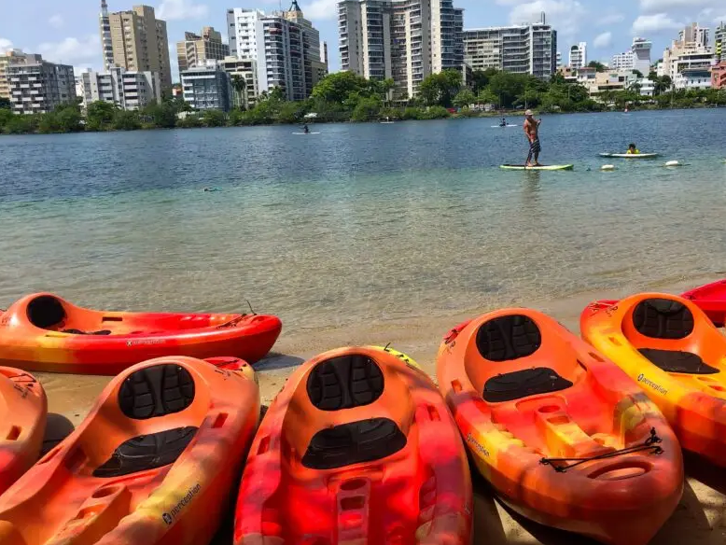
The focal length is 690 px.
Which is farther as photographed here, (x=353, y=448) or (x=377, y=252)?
(x=377, y=252)

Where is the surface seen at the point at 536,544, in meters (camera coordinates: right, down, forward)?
(0.99, 1.56, 3.84)

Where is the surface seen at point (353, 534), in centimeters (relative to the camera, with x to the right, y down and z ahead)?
(-5, 137, 357)

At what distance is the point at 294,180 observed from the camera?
92.3ft

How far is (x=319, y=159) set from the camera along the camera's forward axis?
40.4 m

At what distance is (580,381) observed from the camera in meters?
4.89

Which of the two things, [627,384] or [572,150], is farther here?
[572,150]

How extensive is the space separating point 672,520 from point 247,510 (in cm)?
246

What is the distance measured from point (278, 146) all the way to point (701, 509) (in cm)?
5461

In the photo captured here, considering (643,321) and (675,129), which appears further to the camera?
(675,129)

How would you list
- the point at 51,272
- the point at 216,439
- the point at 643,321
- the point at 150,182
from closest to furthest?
the point at 216,439
the point at 643,321
the point at 51,272
the point at 150,182

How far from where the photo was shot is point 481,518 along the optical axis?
163 inches

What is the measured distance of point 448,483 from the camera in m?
3.58

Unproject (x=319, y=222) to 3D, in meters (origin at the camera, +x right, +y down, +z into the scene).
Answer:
(-1.04, -1.20, 16.81)

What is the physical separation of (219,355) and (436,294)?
153 inches

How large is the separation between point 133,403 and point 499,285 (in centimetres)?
643

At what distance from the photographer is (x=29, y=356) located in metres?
7.20

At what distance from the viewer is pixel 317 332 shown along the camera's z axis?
8503mm

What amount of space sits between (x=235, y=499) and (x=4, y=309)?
24.8 ft

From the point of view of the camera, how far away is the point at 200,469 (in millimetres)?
3913

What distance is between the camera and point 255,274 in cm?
1161

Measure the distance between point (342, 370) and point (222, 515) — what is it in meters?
1.34

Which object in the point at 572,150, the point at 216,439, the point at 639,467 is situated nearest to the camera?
the point at 639,467
